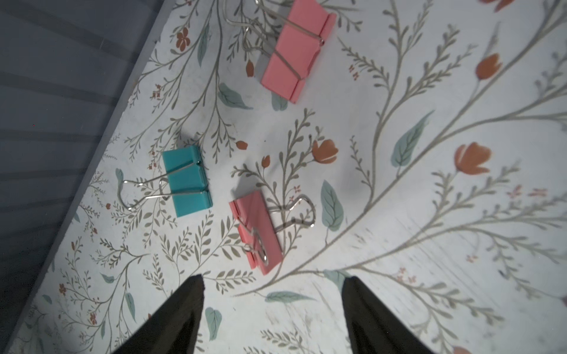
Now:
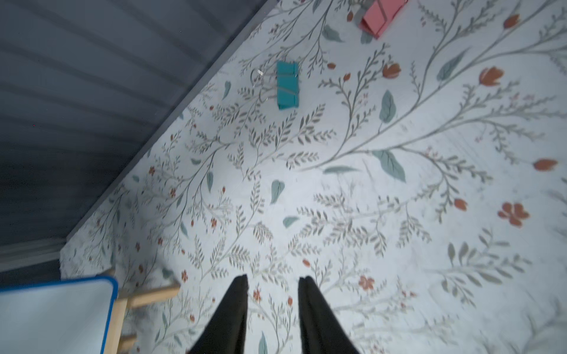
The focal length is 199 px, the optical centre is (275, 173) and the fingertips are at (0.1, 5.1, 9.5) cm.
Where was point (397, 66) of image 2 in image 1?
[331, 143]
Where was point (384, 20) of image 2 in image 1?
[296, 78]
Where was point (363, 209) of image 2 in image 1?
out of view
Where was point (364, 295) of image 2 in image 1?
out of view
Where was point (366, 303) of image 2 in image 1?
out of view
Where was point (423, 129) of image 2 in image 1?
[387, 240]
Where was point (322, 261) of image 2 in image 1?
out of view
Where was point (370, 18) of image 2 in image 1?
[272, 81]
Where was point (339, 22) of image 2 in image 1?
[238, 79]
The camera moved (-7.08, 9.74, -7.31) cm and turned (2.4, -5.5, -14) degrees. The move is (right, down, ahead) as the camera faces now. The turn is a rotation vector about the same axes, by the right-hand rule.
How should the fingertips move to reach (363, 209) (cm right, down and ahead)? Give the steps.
Same point in image 1: out of view, so can't triangulate
Depth by eye ≈ 20.5 cm
Right of the camera ≈ 9.1 cm
Down from the camera ≈ 3.4 cm
From the fingertips = (right, down, depth) − fingertips = (9.1, 3.4, 20.5) − (0.1, 5.1, 9.5) = (9.0, -1.7, 11.0) cm
Between the fingers? no
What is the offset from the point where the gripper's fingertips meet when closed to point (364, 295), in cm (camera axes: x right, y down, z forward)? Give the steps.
Same point in image 1: out of view, so can't triangulate
Depth by eye ≈ 20.1 cm
Right of the camera ≈ 9.0 cm
Down from the camera ≈ 11.5 cm
From the fingertips = (right, down, depth) − fingertips = (9.0, 11.5, 20.1) − (0.1, 5.1, 9.5) = (8.9, 6.4, 10.6) cm
Between the fingers? no
